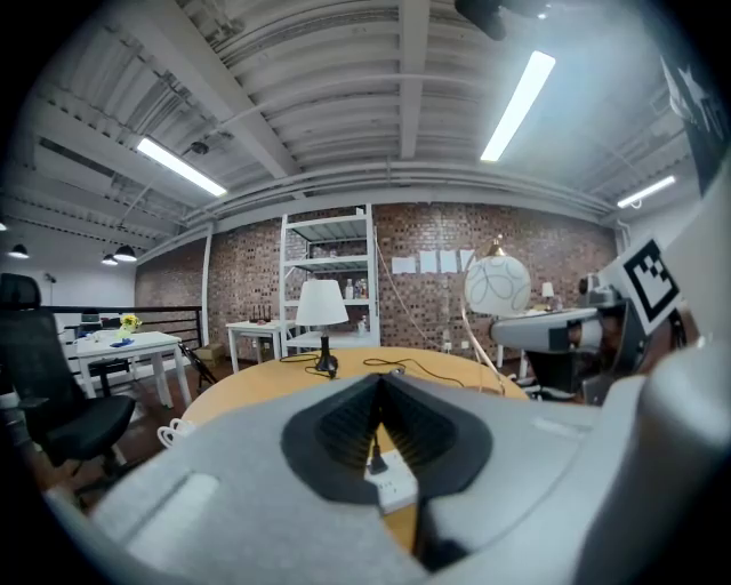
The depth at point [379, 330] is 2.00 metres.
Relative to the camera, point [499, 171] sits at a depth of 1.50 metres.
Straight-line distance, point [499, 171] to point [396, 293]: 1.96 metres.
Seen from the camera, point [332, 177] lies at a depth of 1.82 metres.
As the crow flies, point [410, 313] to point [490, 182] is 1.93 metres.
The distance between the lens and point [490, 182] is 1.64 metres.
